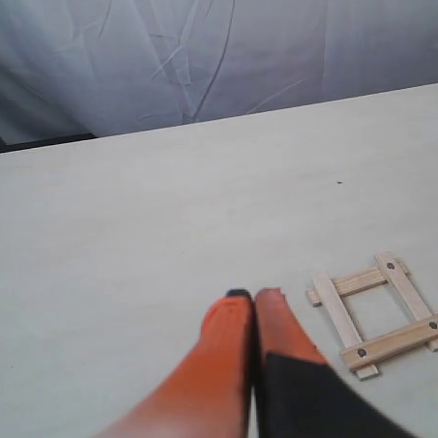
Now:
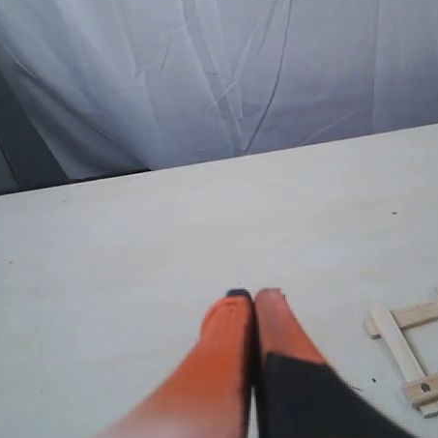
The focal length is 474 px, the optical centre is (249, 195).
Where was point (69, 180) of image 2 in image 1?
[6, 146]
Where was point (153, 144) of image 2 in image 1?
[96, 109]
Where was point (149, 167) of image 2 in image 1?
[92, 133]
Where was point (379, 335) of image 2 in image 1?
[320, 303]
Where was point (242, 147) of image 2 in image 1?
[190, 113]
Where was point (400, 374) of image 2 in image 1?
[339, 340]
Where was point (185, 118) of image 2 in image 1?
[129, 82]
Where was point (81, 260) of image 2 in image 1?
[18, 233]
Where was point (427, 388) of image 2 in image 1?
[364, 353]
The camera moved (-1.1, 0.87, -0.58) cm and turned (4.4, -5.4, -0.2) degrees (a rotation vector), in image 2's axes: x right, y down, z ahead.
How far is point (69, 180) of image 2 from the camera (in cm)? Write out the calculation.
Match in image 1: (6, 146)
Lens distortion: small
Without the rotation = (6, 146) rotated by (-4.4, 5.4, 0.2) degrees = (61, 183)
Parallax in x = 61 − 69 = -8 px, too small to triangulate
Estimated depth ≈ 108.8 cm
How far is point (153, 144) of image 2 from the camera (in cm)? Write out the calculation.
Match in image 1: (96, 109)
Lens distortion: small
Without the rotation = (96, 109) rotated by (-4.4, 5.4, 0.2) degrees = (146, 147)
Parallax in x = 146 − 153 = -7 px, too small to triangulate
Estimated depth ≈ 89.4 cm
